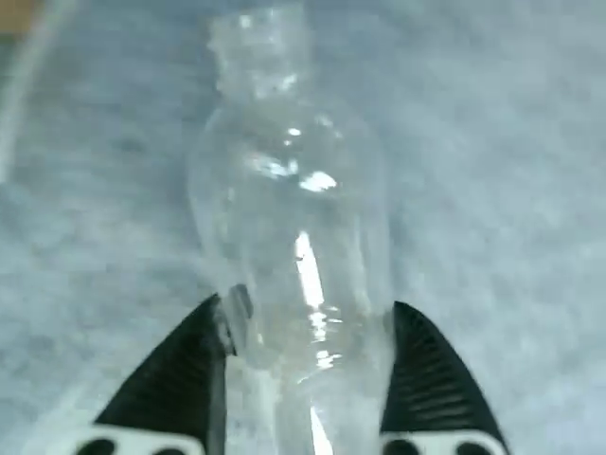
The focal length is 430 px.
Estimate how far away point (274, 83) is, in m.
0.103
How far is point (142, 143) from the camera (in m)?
0.120
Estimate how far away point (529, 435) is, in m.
0.160
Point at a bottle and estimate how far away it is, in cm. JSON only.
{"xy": [285, 179], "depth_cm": 11.3}
